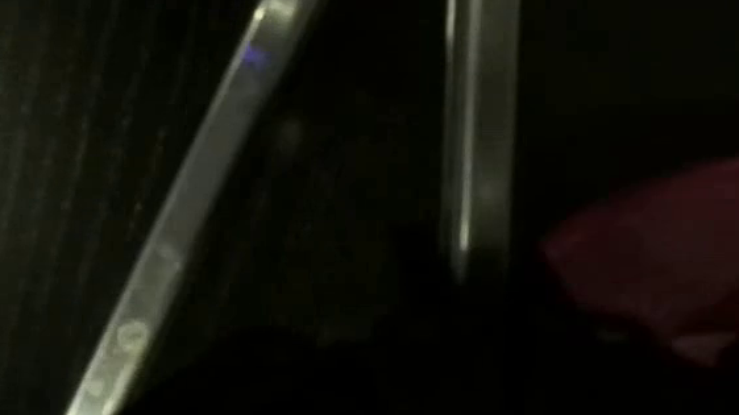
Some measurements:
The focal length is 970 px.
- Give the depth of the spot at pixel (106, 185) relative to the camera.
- About 7.9in.
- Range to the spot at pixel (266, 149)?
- About 8.2in.
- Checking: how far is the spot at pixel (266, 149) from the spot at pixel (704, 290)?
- About 4.4in.
